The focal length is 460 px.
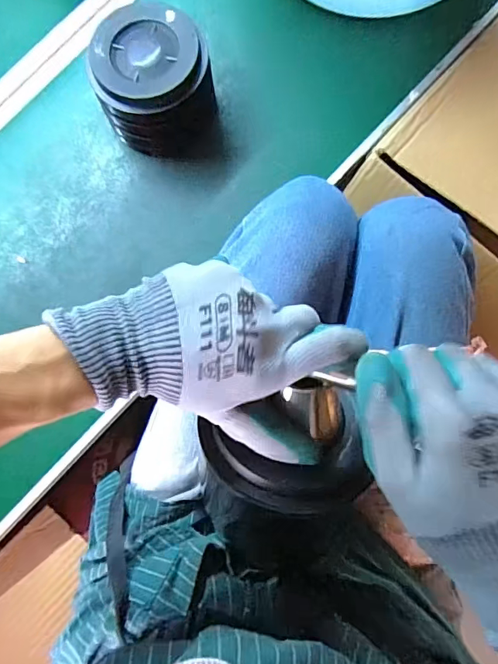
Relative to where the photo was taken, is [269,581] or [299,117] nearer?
[269,581]

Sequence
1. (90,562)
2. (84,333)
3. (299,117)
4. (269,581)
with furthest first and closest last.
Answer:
(299,117), (90,562), (269,581), (84,333)

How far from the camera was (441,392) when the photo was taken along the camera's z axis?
231 mm

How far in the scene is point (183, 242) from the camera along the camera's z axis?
1.714 ft

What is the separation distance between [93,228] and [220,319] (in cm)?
34.7

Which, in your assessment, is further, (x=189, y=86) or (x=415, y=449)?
(x=189, y=86)

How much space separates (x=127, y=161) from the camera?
0.540m

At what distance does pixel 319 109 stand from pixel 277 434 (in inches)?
17.25

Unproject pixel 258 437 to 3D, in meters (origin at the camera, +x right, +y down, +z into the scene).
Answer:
(0.006, 0.063, 0.278)

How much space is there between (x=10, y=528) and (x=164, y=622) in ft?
0.782

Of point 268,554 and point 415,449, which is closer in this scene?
point 415,449

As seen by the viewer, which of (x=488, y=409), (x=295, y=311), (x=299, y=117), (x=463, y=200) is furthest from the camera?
(x=299, y=117)

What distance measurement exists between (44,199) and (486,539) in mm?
531

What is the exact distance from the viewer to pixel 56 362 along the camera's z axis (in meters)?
0.234

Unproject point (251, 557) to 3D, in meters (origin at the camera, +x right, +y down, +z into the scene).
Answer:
(0.002, 0.183, 0.375)

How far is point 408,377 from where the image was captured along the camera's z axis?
0.794ft

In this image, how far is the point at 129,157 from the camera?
0.541m

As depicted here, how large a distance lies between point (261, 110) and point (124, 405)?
0.377 metres

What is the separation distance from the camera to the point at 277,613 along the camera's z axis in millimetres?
363

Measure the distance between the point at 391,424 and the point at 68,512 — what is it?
1.452 ft

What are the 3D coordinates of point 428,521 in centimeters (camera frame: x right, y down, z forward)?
(8.9, 9.3, 22.9)

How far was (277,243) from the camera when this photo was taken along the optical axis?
384 mm

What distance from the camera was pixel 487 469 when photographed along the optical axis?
0.709 ft
